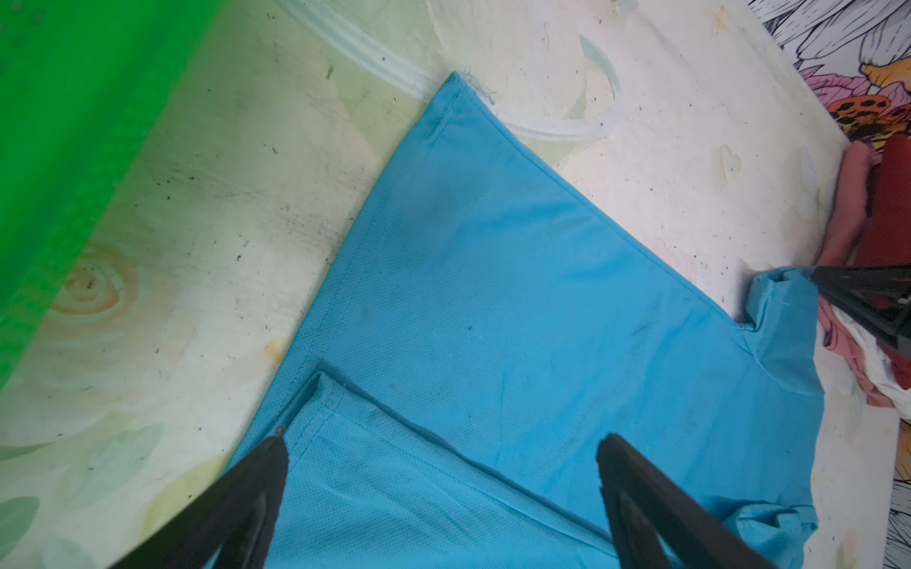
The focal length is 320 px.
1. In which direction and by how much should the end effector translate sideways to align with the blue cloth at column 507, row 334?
4.5cm to the right, approximately.
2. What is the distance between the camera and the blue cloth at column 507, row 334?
Around 21.5cm.
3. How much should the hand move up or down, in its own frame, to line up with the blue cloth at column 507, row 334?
Shift 4.3cm down.
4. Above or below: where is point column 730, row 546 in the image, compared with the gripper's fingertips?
Point column 730, row 546 appears below the gripper's fingertips in the image.
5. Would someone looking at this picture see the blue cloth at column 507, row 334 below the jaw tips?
No.
